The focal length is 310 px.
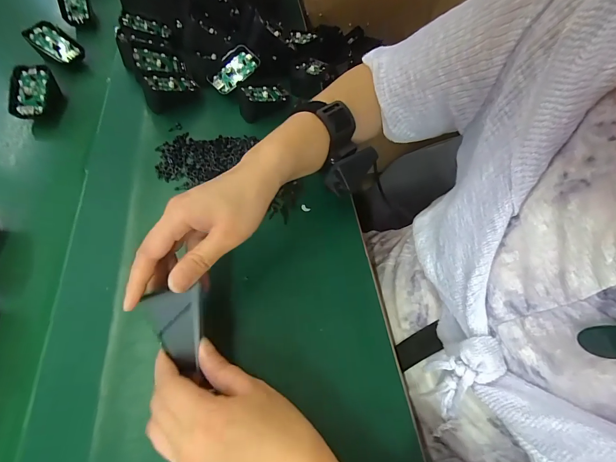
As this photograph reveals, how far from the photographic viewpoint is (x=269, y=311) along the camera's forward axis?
32.2 cm

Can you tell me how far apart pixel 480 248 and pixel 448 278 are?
4.9cm

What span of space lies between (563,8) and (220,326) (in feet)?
1.113

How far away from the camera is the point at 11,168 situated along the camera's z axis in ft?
4.062

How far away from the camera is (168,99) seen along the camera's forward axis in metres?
0.384

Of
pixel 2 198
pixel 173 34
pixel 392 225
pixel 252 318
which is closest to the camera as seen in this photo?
pixel 252 318

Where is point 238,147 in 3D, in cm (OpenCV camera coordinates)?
(-8.7, -10.4, 38.5)

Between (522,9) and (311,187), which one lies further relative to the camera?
(311,187)

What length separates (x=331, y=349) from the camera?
0.311 metres

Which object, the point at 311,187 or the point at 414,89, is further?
the point at 311,187

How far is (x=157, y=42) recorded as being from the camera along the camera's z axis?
0.438 m

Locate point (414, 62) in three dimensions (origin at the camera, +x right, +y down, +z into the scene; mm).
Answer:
(91, -146, 272)

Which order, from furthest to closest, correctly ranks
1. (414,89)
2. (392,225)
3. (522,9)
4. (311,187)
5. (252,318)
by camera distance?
1. (392,225)
2. (311,187)
3. (252,318)
4. (414,89)
5. (522,9)

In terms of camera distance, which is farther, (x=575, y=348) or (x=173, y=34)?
(x=173, y=34)

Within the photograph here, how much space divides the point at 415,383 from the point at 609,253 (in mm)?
204

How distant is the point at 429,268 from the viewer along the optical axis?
0.294 metres

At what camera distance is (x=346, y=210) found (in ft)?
1.181

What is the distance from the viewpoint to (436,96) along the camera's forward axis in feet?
0.887

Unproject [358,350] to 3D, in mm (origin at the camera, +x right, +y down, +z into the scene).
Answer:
(49, 115, 310)

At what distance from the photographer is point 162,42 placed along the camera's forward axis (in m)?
0.440

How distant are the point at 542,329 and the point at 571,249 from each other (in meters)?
0.050

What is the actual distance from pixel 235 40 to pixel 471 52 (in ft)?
1.084

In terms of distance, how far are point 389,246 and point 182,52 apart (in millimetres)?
387
